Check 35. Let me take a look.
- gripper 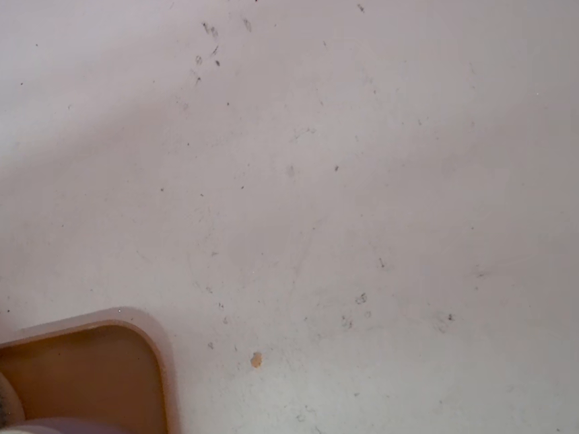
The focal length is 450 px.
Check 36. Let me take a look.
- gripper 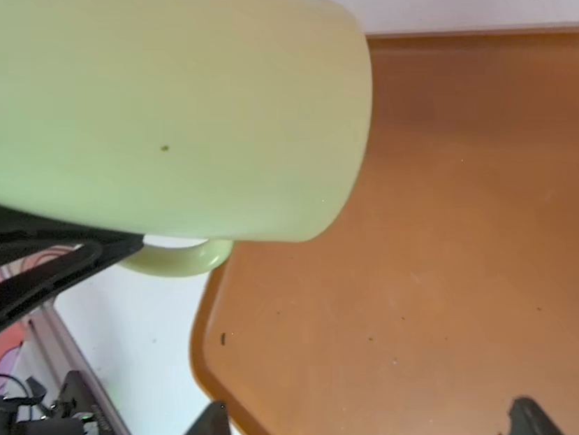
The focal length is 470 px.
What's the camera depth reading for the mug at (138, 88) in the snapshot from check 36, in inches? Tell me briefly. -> That's 4.8 inches.
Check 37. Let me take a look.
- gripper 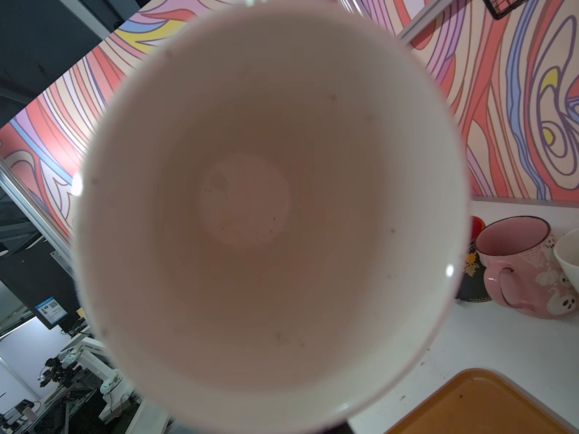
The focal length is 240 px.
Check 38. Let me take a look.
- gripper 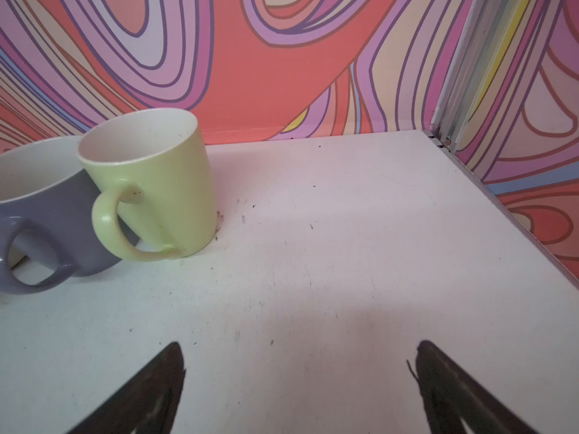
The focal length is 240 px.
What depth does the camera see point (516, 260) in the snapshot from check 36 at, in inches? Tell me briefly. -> It's roughly 9.0 inches from the lens.
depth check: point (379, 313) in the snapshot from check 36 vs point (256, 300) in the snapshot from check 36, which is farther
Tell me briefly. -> My answer is point (256, 300) in the snapshot from check 36.
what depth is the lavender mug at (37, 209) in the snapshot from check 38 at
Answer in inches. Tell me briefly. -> It's 6.7 inches away.
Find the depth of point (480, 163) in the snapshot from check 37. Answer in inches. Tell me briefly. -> 26.7 inches, roughly.
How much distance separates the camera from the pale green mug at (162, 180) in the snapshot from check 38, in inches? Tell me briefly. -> About 6.9 inches from the camera.
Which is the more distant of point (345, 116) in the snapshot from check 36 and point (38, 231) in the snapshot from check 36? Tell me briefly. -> My answer is point (38, 231) in the snapshot from check 36.
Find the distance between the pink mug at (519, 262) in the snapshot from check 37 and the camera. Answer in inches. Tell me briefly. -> It's roughly 13.6 inches from the lens.
